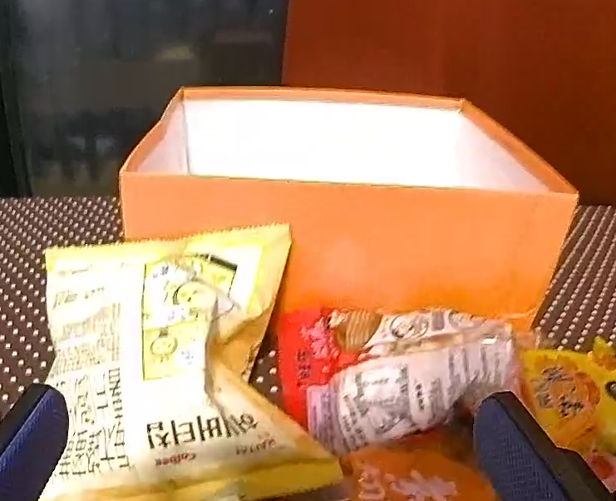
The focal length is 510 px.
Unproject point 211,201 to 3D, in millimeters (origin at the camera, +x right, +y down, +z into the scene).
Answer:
(-53, -27, 281)

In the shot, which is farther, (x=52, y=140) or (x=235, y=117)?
(x=52, y=140)

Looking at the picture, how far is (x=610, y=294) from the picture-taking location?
41.0 centimetres

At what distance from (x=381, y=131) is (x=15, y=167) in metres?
0.524

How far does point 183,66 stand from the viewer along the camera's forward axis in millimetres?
634

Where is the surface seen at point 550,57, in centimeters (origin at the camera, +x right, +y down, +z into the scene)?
(26.2, -20.3, 47.7)

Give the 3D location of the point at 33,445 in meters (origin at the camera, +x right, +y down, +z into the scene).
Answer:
(-0.053, 0.038, 0.084)

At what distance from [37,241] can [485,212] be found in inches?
14.91

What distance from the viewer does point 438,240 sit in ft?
0.989

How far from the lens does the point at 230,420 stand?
213 mm

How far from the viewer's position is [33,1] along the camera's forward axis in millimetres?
558

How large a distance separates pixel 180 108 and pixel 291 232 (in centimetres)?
23.0

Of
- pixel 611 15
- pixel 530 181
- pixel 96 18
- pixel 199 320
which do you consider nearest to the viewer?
pixel 199 320

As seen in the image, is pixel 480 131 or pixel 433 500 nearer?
pixel 433 500

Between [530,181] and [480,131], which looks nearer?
[530,181]

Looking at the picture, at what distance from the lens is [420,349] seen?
0.254 m

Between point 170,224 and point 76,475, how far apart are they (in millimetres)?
149

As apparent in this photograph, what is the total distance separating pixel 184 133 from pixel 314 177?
138 mm

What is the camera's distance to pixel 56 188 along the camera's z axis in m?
0.711

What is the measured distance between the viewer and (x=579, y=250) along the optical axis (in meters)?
0.475

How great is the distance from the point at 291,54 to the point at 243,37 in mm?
193

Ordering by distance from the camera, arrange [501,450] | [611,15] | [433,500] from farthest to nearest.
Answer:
1. [611,15]
2. [433,500]
3. [501,450]

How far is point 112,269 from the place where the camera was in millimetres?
266
